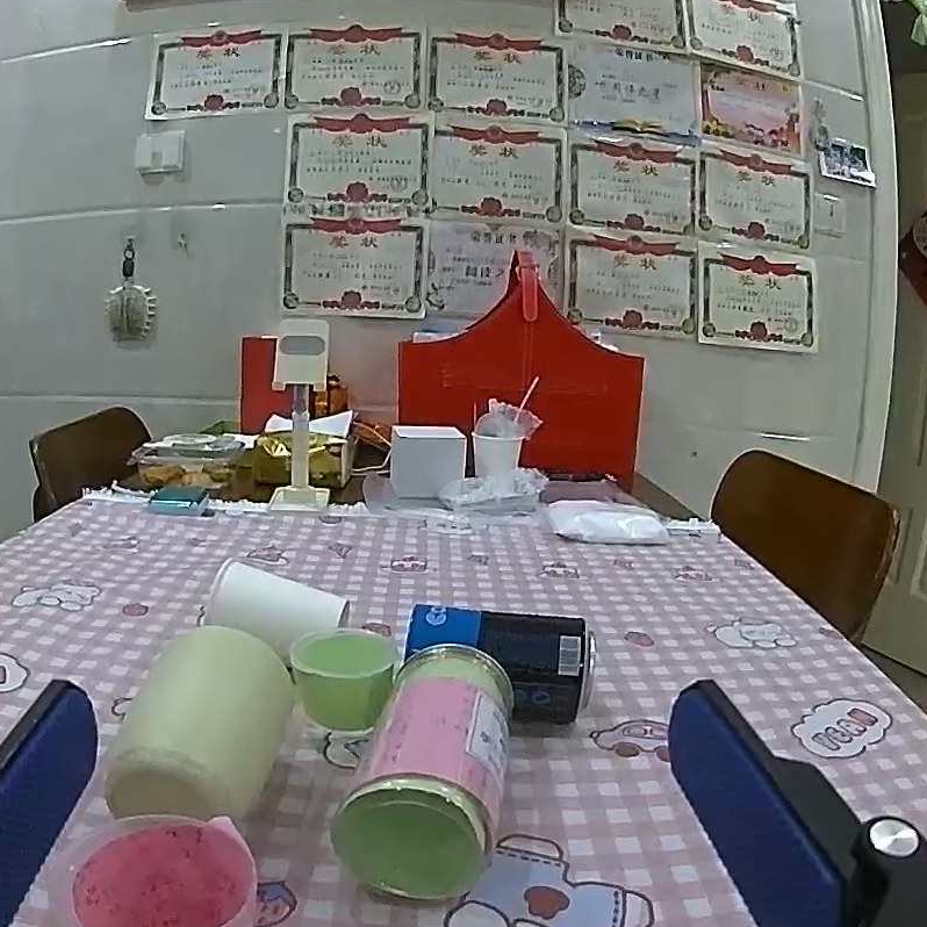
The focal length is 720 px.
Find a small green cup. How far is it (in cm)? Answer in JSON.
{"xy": [345, 677], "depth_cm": 39.4}
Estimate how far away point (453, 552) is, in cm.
75.6
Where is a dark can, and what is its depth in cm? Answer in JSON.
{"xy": [505, 654], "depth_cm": 40.7}
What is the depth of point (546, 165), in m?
1.266
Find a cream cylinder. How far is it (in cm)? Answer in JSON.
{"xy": [203, 724], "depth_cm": 29.7}
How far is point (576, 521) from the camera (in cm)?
81.6
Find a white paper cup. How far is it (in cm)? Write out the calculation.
Pixel: (273, 604)
Edge pixels: (209, 591), (321, 632)
Span in pixels = sqrt((321 - 209)**2 + (632 - 591)**2) = 119 px
Real span ~ 8.0 cm
Depth = focal length * real span / span in pixels = 720 * 8.0 / 119 = 48.4 cm
